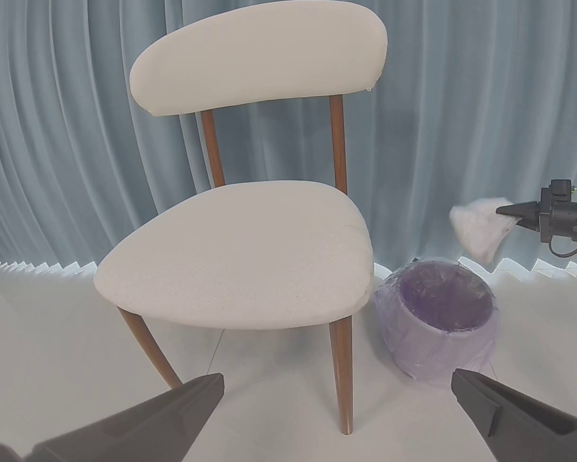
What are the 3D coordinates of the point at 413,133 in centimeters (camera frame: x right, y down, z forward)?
(30.9, -25.7, 55.8)

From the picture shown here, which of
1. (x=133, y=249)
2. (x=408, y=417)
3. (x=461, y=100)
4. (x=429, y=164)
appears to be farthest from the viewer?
(x=429, y=164)

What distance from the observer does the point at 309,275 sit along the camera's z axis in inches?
10.09

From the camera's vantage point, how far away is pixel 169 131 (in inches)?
26.90

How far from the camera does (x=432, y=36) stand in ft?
1.481

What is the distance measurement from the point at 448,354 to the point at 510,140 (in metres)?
0.652

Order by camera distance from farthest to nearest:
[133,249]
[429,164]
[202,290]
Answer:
[429,164] → [133,249] → [202,290]

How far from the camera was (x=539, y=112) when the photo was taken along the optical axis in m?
0.430

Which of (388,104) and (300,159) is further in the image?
(300,159)

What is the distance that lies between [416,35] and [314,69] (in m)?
0.305

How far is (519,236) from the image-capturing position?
0.685m

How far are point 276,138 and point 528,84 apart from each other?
73.0cm

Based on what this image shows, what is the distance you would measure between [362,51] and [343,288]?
352mm

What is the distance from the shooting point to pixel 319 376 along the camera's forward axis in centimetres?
56.7

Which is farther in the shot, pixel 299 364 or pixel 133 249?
pixel 299 364

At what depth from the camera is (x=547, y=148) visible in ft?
1.690

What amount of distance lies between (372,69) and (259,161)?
398mm

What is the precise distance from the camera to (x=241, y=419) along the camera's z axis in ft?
1.635

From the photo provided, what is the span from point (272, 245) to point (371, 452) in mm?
488

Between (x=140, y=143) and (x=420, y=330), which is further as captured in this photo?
(x=140, y=143)

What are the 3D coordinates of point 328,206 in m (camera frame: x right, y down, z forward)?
(0.064, -0.041, 0.393)

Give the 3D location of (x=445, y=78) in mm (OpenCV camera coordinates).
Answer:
(400, -426, 521)

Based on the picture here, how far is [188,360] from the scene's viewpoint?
0.646 m
